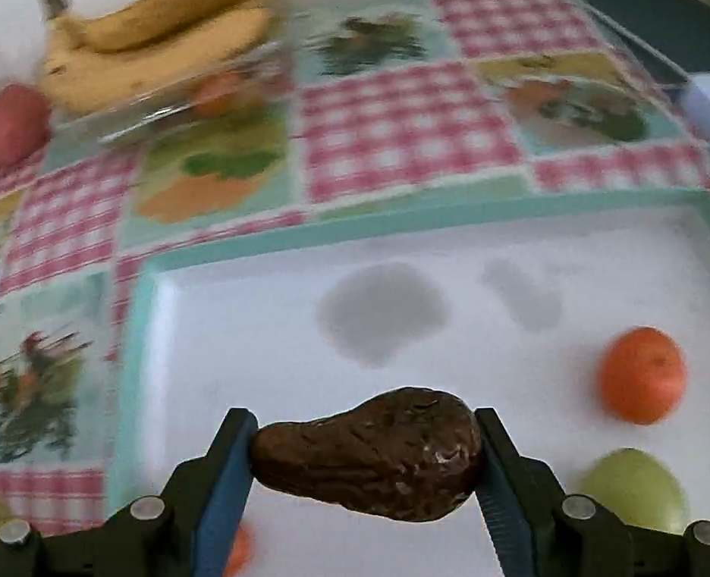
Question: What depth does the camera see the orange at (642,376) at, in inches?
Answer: ~5.8 in

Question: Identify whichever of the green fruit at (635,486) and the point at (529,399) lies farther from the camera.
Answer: The point at (529,399)

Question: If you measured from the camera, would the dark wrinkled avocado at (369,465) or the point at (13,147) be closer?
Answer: The dark wrinkled avocado at (369,465)

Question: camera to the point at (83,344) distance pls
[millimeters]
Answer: ~237 mm

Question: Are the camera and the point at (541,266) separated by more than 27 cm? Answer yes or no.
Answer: No

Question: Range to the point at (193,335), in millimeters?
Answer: ~222 mm

